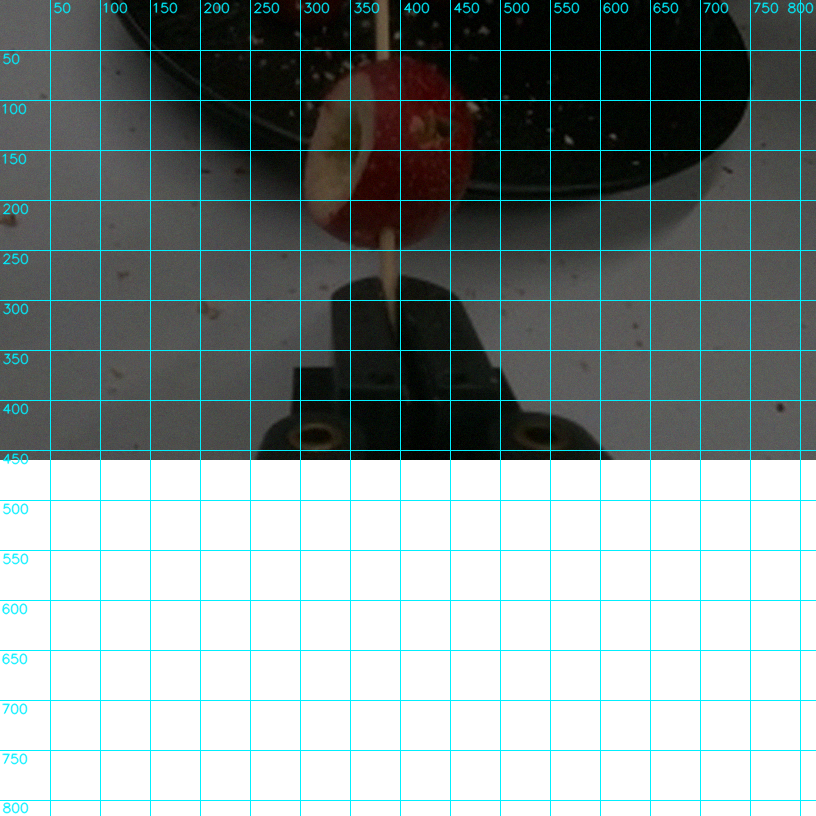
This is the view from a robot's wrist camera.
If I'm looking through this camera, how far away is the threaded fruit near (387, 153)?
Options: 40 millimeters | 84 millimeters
84 millimeters

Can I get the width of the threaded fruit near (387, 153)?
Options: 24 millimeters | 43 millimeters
24 millimeters

